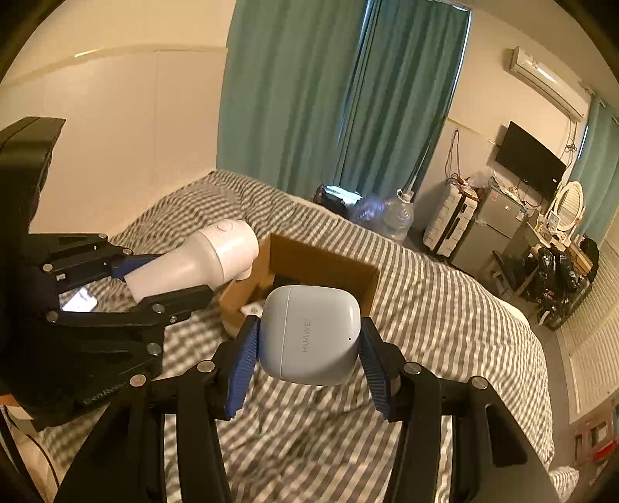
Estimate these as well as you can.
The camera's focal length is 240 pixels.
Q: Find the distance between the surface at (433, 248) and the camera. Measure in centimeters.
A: 186.8 cm
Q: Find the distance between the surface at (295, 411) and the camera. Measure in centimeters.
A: 31.4 cm
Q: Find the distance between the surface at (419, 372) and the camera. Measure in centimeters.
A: 7.2 cm
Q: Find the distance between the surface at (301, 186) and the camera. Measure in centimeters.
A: 195.3 cm
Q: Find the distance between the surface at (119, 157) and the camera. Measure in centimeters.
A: 47.3 cm
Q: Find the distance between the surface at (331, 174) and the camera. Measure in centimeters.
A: 237.7 cm
